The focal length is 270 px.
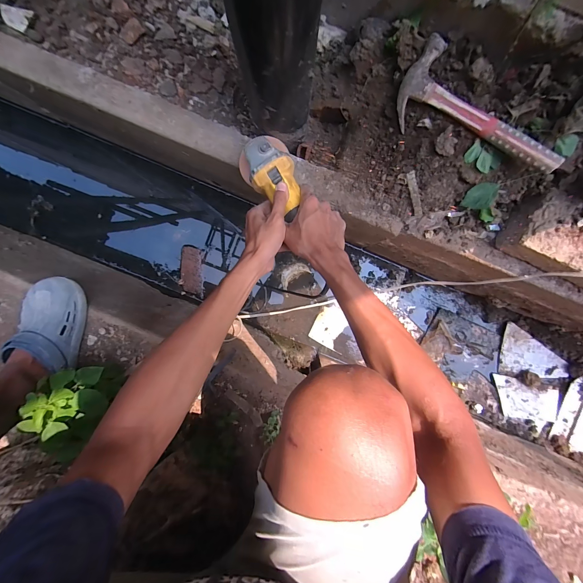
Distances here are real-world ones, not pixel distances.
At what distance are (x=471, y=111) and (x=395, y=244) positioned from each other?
30.1 centimetres

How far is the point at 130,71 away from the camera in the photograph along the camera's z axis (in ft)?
1.789

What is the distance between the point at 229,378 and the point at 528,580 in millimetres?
509

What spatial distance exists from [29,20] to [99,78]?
19.0 cm

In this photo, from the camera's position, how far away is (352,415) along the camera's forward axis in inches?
7.76

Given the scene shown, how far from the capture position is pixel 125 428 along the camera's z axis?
283 mm

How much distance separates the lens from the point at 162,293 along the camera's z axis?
2.795 ft

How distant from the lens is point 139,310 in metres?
0.668

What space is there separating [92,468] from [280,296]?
0.692 metres

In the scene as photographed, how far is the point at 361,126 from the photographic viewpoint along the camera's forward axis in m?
0.530

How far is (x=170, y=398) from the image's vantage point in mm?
317

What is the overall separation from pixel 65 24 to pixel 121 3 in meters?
0.141

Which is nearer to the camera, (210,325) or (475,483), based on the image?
(475,483)

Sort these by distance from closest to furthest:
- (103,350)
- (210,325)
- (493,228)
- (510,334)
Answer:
(210,325)
(493,228)
(103,350)
(510,334)

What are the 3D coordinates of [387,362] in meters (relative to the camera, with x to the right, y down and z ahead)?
(0.117, 0.087, 0.331)

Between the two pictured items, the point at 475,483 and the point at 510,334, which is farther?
the point at 510,334

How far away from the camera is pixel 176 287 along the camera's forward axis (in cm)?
90.9

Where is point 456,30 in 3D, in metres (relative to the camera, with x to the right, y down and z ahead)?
(0.267, -0.422, 0.439)

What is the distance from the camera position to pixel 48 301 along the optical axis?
0.547 metres

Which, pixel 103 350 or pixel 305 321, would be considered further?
pixel 305 321

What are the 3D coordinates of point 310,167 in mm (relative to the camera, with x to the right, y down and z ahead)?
(38, -252, 550)

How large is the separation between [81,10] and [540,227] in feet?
3.235

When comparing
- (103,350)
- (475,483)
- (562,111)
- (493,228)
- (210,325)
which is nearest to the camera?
(475,483)
